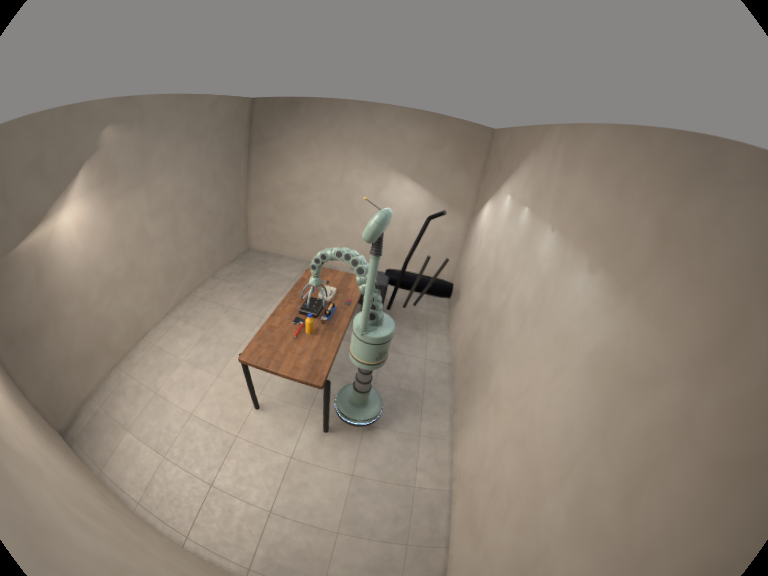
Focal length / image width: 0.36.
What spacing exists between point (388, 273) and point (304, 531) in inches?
122.42

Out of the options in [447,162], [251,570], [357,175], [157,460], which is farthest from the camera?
[357,175]

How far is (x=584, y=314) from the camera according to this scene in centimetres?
107.2

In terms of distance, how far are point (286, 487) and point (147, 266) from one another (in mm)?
2931

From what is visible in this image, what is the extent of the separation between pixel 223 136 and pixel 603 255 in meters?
4.608

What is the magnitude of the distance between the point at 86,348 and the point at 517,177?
4780 mm

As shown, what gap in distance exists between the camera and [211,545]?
3.700ft

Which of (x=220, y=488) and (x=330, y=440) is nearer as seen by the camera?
(x=220, y=488)

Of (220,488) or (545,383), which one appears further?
(220,488)

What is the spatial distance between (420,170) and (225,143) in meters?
3.038

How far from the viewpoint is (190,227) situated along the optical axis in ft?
10.447

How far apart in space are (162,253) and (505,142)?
449.6cm

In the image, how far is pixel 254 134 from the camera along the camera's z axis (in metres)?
3.819

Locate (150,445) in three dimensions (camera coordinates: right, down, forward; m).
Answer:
(-2.161, 1.458, 1.608)

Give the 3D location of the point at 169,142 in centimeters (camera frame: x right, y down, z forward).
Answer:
(-257.1, -174.4, 228.3)

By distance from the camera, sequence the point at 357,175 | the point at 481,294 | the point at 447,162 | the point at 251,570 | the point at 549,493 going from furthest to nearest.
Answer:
the point at 357,175 > the point at 447,162 > the point at 481,294 > the point at 251,570 > the point at 549,493

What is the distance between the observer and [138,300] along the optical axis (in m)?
2.439

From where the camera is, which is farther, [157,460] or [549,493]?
[157,460]

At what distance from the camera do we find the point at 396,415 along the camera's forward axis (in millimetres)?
2596

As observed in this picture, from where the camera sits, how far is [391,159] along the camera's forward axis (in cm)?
381.3

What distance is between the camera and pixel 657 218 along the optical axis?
649mm

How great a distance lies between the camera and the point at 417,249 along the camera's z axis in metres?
4.501

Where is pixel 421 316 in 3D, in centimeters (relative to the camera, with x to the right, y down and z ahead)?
(56.0, 42.5, 408.9)
